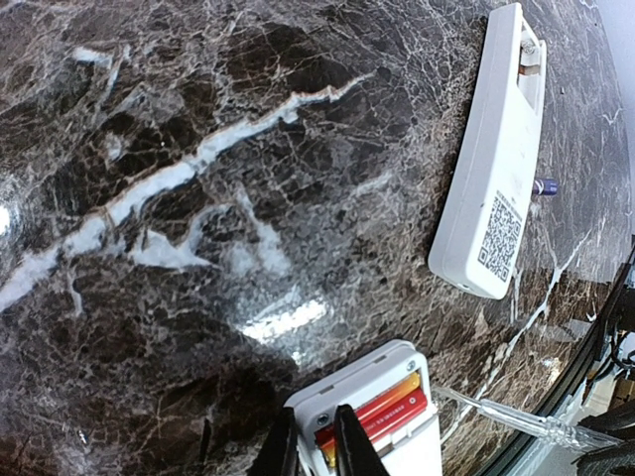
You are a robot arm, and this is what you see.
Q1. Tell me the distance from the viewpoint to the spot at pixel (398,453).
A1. 4.1 in

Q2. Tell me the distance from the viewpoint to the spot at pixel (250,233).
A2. 3.6 in

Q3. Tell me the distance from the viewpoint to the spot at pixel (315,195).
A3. 3.9 in

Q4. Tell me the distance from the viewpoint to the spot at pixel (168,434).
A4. 3.2 in

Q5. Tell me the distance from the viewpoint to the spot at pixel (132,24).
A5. 2.7 in

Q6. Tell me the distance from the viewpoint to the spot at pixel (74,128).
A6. 2.6 in

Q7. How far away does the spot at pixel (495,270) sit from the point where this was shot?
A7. 4.5 in

